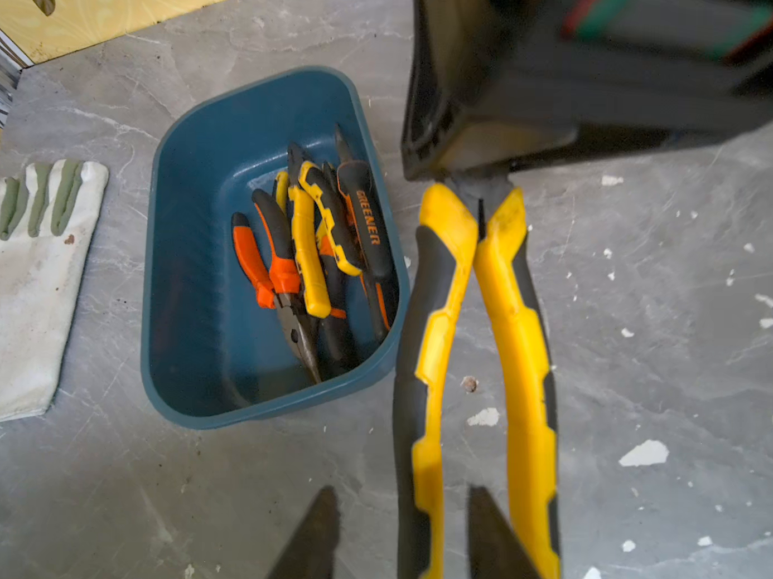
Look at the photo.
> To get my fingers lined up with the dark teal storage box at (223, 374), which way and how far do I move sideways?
12.6cm left.
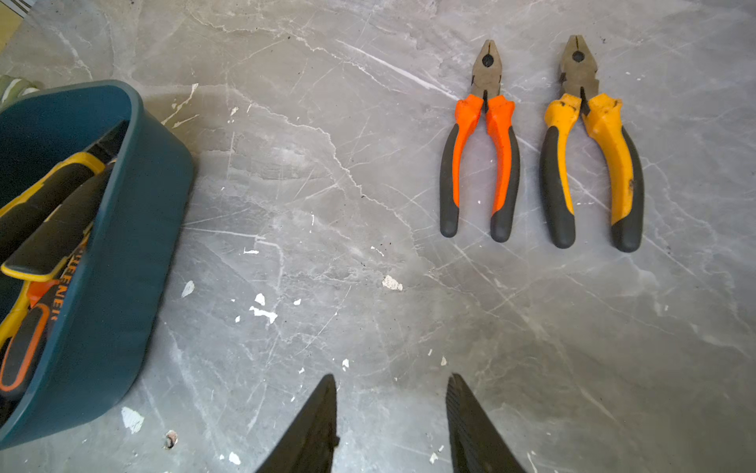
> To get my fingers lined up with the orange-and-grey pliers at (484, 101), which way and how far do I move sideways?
7.9cm right.
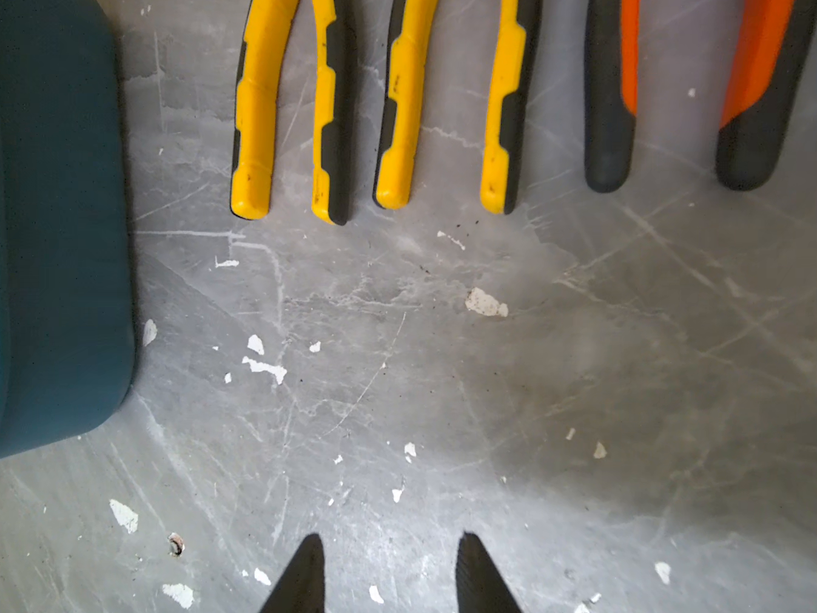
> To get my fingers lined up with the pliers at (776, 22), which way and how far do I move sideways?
10.1cm right.
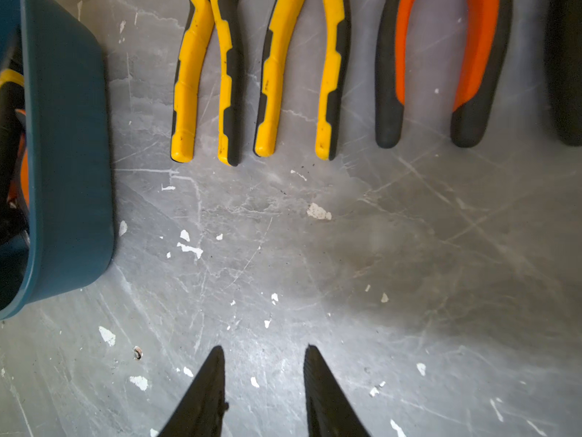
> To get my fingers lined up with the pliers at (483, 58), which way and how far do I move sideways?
10.0cm right.
